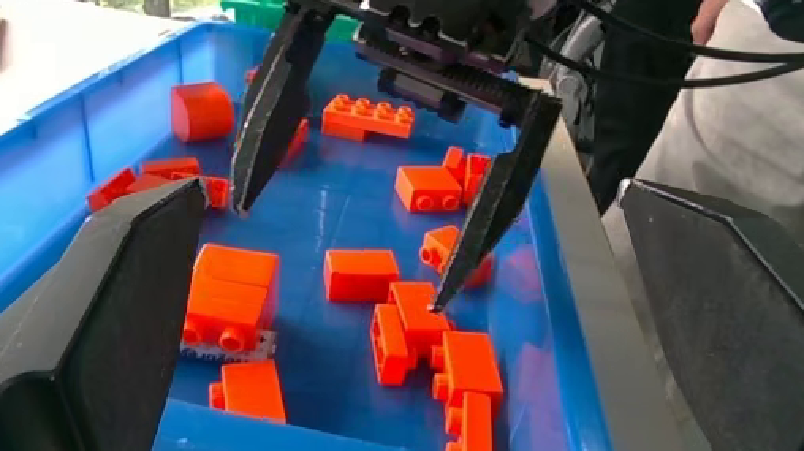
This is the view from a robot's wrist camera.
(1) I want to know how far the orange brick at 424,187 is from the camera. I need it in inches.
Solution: 14.2 inches
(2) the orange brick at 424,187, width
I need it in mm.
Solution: 38 millimetres
